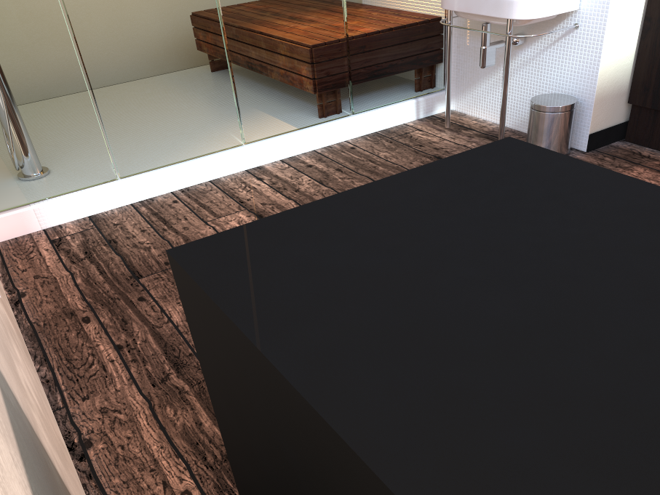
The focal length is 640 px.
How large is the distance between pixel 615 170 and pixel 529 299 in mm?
2504

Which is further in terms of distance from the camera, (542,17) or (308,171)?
(308,171)

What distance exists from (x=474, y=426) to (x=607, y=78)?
2.91 m

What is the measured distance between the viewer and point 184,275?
105cm

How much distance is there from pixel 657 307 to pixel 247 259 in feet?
1.97

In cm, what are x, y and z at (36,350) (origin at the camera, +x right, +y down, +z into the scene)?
(-101, 36, 220)

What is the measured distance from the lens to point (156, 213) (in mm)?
3088

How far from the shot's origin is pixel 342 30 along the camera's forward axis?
3.48 m

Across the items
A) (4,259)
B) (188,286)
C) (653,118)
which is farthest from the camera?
(653,118)

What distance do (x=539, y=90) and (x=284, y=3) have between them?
55.1 inches

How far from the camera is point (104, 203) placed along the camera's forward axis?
3135 millimetres

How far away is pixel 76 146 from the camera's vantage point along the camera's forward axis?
298 centimetres

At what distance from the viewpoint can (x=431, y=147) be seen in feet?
11.7

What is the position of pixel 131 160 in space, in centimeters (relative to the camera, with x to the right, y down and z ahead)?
(-96, -42, 314)

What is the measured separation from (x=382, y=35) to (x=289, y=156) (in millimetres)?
842

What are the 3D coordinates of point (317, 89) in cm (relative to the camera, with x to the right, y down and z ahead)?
(-7, -86, 354)

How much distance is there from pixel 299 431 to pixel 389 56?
3.18m

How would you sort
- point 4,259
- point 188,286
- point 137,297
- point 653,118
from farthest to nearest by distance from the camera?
point 653,118 → point 4,259 → point 137,297 → point 188,286

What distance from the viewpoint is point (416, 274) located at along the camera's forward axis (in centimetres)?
97

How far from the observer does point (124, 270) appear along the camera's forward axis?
2.63 metres

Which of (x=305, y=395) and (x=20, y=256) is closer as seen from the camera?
(x=305, y=395)

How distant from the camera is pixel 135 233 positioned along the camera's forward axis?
2.92 metres

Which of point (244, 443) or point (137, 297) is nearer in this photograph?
point (244, 443)
